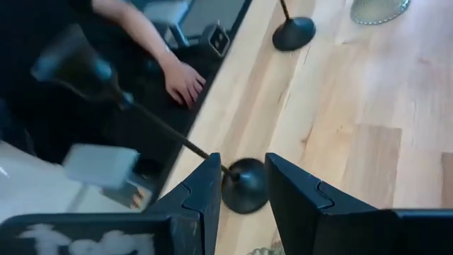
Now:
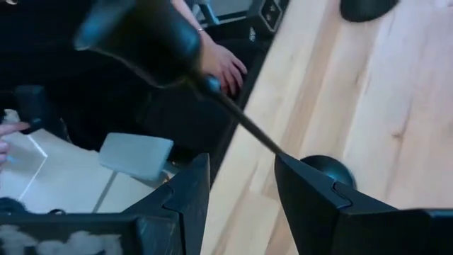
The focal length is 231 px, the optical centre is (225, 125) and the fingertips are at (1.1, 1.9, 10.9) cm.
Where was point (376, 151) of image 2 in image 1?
[288, 153]
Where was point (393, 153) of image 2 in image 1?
[300, 154]
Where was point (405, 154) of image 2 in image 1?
[308, 155]
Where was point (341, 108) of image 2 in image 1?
[268, 119]
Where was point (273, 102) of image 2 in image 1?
[218, 114]
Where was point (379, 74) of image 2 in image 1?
[295, 93]
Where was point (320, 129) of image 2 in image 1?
[252, 136]
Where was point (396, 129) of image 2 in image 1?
[303, 136]
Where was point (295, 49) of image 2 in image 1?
[238, 71]
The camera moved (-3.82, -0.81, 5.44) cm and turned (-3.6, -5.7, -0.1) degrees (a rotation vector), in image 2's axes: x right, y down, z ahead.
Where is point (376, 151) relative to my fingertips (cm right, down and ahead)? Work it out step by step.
Same point in image 1: (288, 153)
Lens distortion: small
Corrected for the turn = (288, 153) rotated by (3.6, 5.7, 0.1) degrees = (313, 139)
Disparity in x = 313 - 376 = -63 px
Pixels from centre = 313 - 225 = 88 px
Depth = (focal length · move right - pixels from centre · move ahead) / disparity = (231 · (-3.82) - 88 · 5.44) / (-63) = (-882.42 - 478.72) / (-63) = -1361.14 / (-63) = 21.6 cm
Right of the camera = (x - centre x) · depth / focal length = (376 - 225) · 21.6 / 231 = 14.1 cm
Down from the camera = (y - centre y) · depth / focal length = (151 - 125) · 21.6 / 231 = 2.4 cm
Offset = (right, down, depth) - fingertips = (14.1, 2.4, 21.6) - (1.1, 1.9, 10.9) = (13.0, 0.5, 10.7) cm
Between the fingers? no
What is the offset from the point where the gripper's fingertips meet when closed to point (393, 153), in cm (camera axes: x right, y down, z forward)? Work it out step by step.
Same point in image 1: (300, 154)
Lens distortion: small
Corrected for the turn = (300, 154) rotated by (3.6, 5.7, 0.1) degrees = (326, 140)
Disparity in x = 326 - 393 = -67 px
Pixels from centre = 326 - 225 = 101 px
Depth = (focal length · move right - pixels from centre · move ahead) / disparity = (231 · (-3.82) - 101 · 5.44) / (-67) = (-882.42 - 549.44) / (-67) = -1431.86 / (-67) = 21.4 cm
Right of the camera ≈ 15.8 cm
Down from the camera ≈ 2.6 cm
Offset = (right, down, depth) - fingertips = (15.8, 2.6, 21.4) - (1.1, 1.9, 10.9) = (14.7, 0.7, 10.5) cm
Between the fingers? no
